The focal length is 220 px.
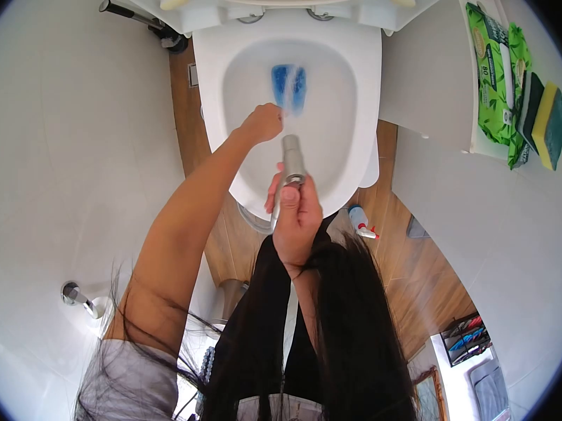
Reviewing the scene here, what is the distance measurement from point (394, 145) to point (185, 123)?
85.2 cm

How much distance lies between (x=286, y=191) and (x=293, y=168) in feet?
0.097

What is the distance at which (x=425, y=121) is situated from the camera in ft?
1.911

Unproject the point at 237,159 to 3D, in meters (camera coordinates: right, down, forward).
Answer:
(-0.064, -0.076, 0.311)

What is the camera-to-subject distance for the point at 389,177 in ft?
2.707

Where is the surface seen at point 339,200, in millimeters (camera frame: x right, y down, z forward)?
(132, -23, 469)

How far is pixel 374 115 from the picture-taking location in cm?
37.9

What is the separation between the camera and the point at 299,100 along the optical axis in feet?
1.727

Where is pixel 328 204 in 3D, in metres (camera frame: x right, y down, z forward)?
(0.106, -0.014, 0.478)

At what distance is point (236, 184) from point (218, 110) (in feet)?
0.556

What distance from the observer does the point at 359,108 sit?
1.232 feet

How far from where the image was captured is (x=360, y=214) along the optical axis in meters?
0.873

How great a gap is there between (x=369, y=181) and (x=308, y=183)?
0.526 m

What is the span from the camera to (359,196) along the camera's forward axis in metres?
0.878

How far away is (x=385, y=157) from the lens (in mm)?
793

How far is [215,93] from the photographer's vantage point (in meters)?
0.371

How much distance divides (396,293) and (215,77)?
1446 millimetres
